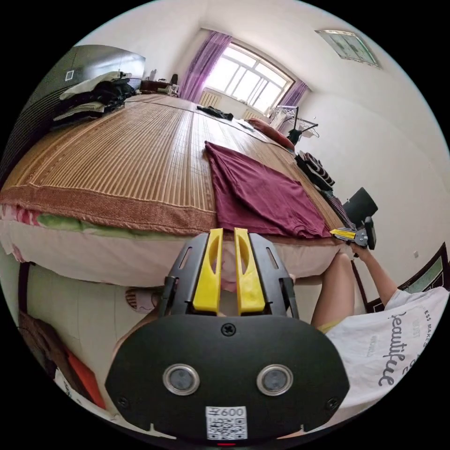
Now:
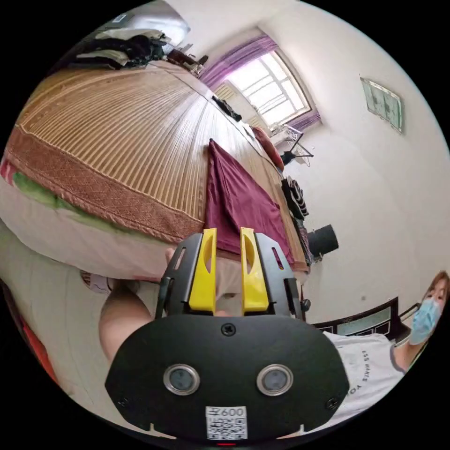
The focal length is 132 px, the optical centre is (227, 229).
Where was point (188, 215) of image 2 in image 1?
[197, 208]
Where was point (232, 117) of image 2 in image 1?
[223, 118]
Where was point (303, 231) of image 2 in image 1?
[335, 201]
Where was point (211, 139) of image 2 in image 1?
[205, 141]
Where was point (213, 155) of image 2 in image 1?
[212, 154]
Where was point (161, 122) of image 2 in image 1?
[155, 143]
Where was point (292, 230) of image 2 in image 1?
[323, 202]
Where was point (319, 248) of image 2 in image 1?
[360, 216]
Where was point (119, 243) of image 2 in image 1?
[138, 246]
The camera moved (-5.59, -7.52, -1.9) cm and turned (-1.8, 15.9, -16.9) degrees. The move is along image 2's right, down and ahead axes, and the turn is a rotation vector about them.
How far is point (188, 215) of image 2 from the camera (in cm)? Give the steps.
Same point in image 1: (197, 208)
Lens distortion: small
Corrected for the turn = (197, 208) rotated by (1.8, -15.9, 16.9) degrees = (164, 187)
Disparity in y = 187 − 215 = -28 px
Pixels from centre = 187 − 229 = -42 px
Depth = (focal length × move down − pixels from centre × move ahead) ÷ disparity = (132 × (-7.52) − (-42) × (-1.9)) ÷ (-28) = (-992.64 − 79.8) ÷ (-28) = -1072.44 ÷ (-28) = 38.3 cm
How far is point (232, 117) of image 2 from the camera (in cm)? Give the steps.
Same point in image 1: (223, 118)
Lens distortion: too large to triangulate
Estimated depth ≈ 157.2 cm
